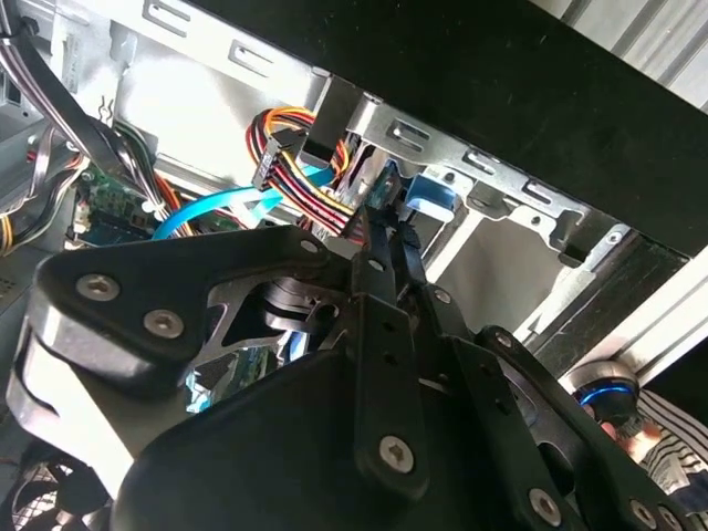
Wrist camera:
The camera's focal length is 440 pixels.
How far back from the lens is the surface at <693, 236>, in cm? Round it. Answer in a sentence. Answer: That's 14 cm.
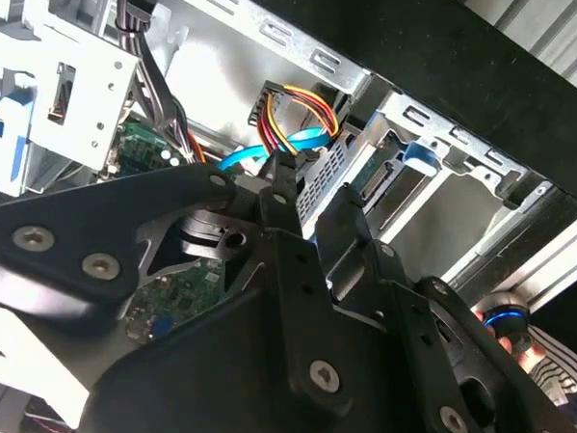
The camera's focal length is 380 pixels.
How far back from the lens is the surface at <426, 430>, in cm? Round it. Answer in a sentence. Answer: That's 6 cm.
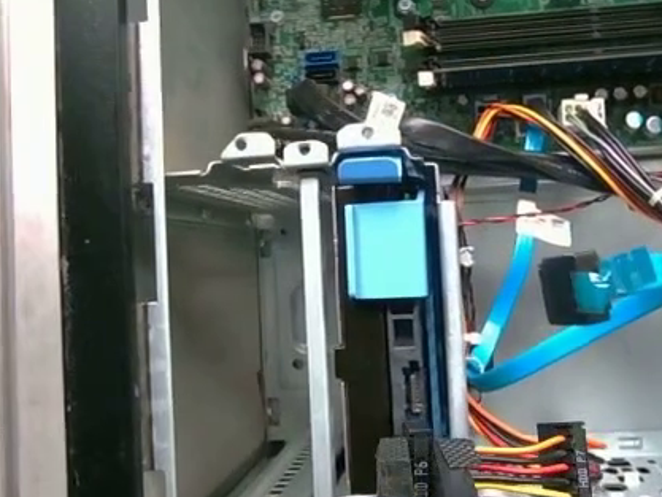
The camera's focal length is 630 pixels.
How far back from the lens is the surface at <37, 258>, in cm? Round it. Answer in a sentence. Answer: That's 37 cm.
